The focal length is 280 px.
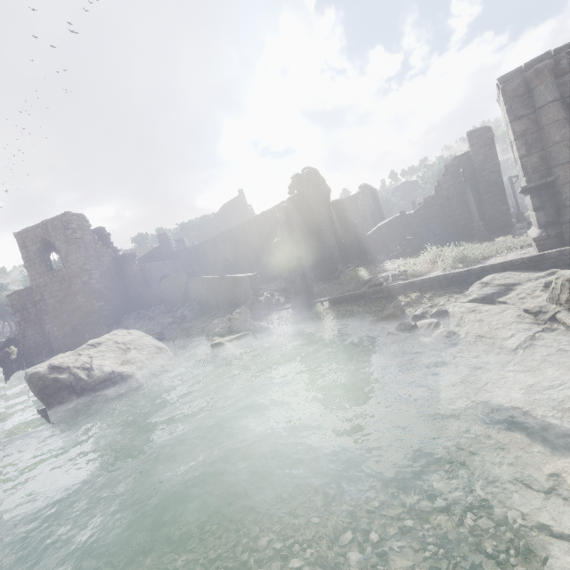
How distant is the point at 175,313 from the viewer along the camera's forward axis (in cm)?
2172

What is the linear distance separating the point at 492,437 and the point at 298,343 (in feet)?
24.8

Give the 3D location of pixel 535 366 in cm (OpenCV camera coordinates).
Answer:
(467, 152, 531)

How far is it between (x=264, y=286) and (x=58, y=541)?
19.4 meters

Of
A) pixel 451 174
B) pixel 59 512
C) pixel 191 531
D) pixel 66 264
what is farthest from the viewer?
pixel 66 264

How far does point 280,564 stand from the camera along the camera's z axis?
439 cm

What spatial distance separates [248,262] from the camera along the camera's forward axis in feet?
101

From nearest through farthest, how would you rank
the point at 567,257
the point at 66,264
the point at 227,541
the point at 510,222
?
the point at 227,541 → the point at 567,257 → the point at 510,222 → the point at 66,264

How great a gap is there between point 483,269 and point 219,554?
10840 millimetres

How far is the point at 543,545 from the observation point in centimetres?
343

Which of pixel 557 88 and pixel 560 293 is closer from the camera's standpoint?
pixel 560 293

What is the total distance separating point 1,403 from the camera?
18.8m

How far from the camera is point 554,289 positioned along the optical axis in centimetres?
658

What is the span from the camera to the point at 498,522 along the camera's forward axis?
12.7 ft

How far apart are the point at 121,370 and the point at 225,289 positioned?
902 centimetres

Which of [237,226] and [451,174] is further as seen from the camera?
[237,226]

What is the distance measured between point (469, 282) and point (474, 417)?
6238 mm

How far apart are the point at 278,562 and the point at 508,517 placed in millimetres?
3362

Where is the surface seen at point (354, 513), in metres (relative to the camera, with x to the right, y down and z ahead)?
(1.17, 3.82, 4.77)

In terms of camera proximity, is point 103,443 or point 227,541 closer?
point 227,541

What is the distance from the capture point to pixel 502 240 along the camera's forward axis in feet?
47.3

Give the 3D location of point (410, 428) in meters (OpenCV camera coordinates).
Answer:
(2.69, 3.09, 6.12)

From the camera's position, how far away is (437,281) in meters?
10.9
